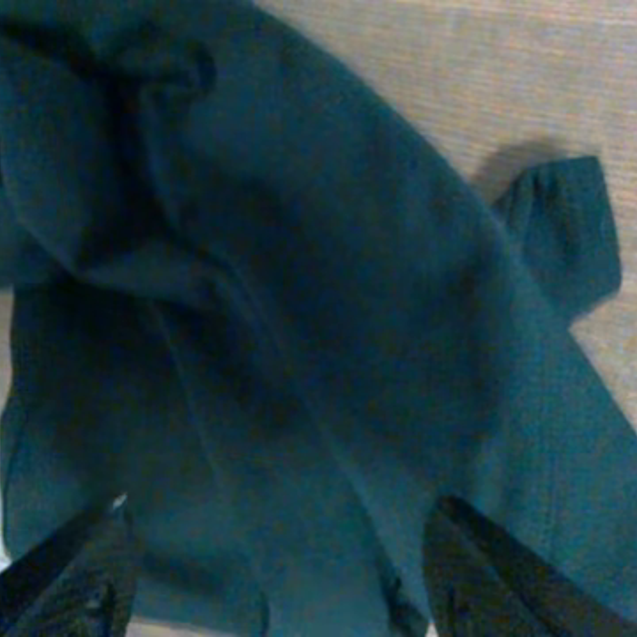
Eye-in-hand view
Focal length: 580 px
measured fingertip distance to the cloth seen at (301, 368): 0.081 metres
